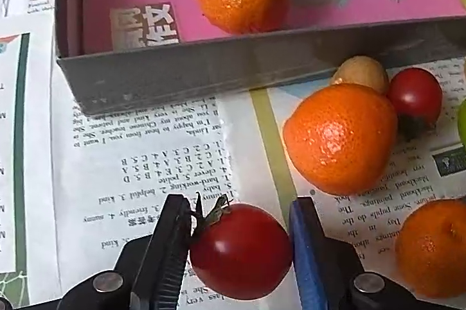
The width of the orange at (339,137) is 4.0 centimetres.
